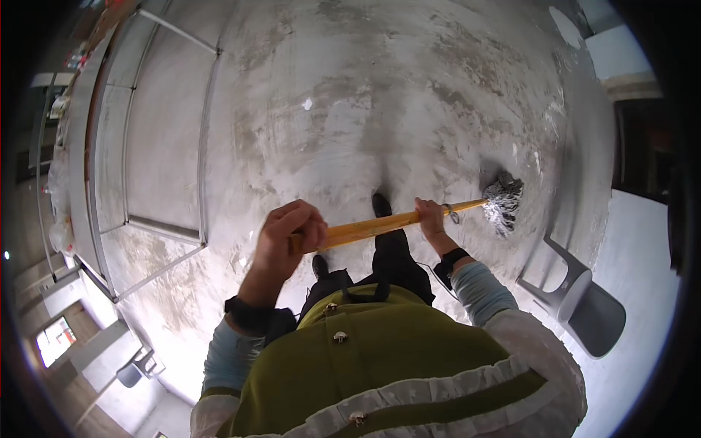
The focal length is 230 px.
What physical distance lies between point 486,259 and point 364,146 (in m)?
0.965

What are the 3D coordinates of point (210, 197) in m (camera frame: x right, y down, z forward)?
(-0.817, -0.140, 1.190)

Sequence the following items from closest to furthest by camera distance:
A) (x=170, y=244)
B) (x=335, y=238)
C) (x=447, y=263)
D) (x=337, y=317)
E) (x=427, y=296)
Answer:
(x=337, y=317)
(x=335, y=238)
(x=447, y=263)
(x=427, y=296)
(x=170, y=244)

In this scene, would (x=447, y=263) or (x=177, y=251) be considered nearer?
(x=447, y=263)

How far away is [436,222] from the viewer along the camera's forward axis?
1.478 ft

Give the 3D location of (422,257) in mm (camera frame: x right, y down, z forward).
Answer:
(411, 199, 1130)

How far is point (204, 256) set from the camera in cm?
130.9

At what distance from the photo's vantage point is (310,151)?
3.620ft

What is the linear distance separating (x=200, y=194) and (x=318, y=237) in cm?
124.1

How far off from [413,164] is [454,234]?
1.460ft

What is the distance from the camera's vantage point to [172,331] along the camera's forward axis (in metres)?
1.606

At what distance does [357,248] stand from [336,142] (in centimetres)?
57.1

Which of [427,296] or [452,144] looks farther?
[452,144]

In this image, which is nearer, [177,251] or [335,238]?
[335,238]

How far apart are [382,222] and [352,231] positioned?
0.073 m

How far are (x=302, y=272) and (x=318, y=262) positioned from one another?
16.6cm

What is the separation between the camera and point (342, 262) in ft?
3.959

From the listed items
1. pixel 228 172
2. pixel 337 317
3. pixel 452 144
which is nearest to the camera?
pixel 337 317

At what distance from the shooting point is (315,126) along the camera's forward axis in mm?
1070

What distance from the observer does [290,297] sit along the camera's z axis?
1.270 meters

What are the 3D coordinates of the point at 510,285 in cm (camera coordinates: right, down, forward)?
(109.9, 43.3, 114.0)

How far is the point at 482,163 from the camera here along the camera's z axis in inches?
41.17

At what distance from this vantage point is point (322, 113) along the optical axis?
41.22 inches
